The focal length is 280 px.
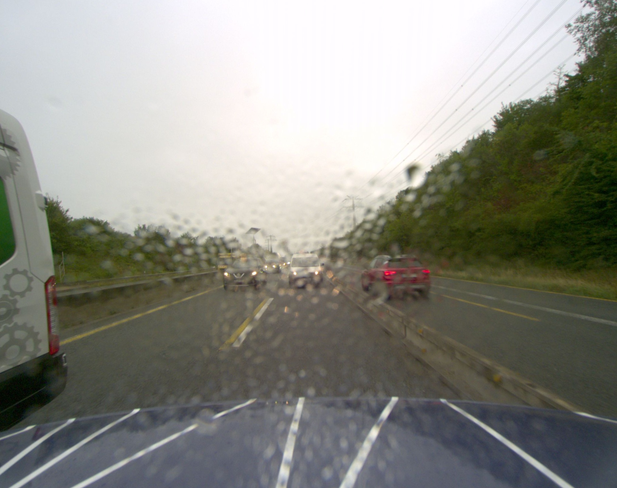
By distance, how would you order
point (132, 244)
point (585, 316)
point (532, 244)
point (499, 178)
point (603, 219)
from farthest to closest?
point (132, 244) > point (499, 178) > point (532, 244) > point (603, 219) > point (585, 316)

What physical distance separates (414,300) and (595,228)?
36.4 feet

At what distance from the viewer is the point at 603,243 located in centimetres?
1180

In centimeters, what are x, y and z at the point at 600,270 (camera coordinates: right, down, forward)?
(1198, 114, 1157)

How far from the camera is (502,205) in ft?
65.9

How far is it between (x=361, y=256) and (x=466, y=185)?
32.1 metres

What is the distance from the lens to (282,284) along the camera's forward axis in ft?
57.1

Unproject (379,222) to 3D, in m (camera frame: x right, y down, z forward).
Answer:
(12.78, -3.75, 50.62)

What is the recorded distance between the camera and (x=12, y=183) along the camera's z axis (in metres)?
2.03

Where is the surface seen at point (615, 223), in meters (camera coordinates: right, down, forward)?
(12.16, -0.76, 11.29)

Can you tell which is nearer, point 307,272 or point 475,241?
point 307,272

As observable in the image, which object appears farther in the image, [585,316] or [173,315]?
[173,315]

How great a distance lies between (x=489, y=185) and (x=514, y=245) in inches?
516

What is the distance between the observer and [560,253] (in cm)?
1411

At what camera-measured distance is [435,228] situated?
27.4 meters

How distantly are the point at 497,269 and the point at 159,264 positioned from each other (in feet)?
181

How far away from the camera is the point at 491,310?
784 centimetres

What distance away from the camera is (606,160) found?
11.7 meters

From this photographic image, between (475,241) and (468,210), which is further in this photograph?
(468,210)

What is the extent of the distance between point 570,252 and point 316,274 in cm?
1190

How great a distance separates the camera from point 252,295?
41.6ft

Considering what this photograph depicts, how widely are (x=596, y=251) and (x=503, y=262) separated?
557 cm

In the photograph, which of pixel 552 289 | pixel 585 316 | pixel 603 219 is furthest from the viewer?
pixel 603 219
